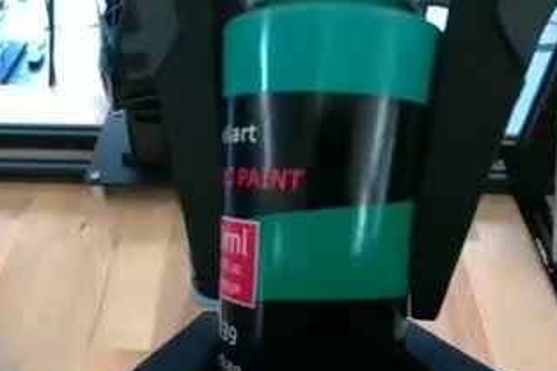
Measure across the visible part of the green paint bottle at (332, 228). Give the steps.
Actual size ≈ 2.6 cm
Edge pixels: (221, 226), (408, 231)
Size in the image = √((408 − 221)² + (231 − 226)²) = 187 px
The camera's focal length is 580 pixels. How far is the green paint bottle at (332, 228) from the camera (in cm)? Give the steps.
Distance from the camera = focal length × actual size / size in the image = 580 × 2.6 / 187 = 8.1 cm
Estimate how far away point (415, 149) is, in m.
0.078
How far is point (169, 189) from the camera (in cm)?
56.9
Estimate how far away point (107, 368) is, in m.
0.427
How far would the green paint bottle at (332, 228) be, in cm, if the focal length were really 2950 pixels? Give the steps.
Distance from the camera = focal length × actual size / size in the image = 2950 × 2.6 / 187 = 41.0 cm
